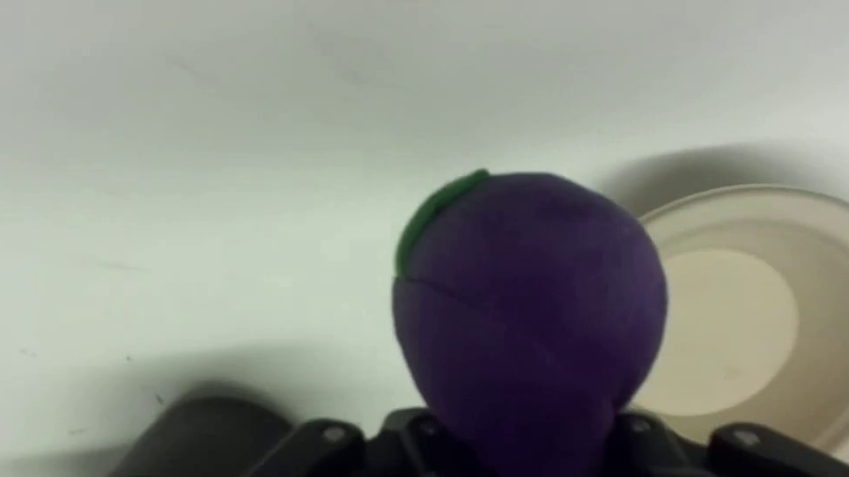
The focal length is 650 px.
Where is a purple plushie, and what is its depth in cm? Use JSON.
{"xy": [531, 282], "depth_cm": 12.8}
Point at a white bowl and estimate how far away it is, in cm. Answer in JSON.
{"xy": [797, 341], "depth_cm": 30.3}
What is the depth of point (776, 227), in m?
0.26
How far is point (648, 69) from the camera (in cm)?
26.9
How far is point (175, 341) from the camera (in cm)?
34.4
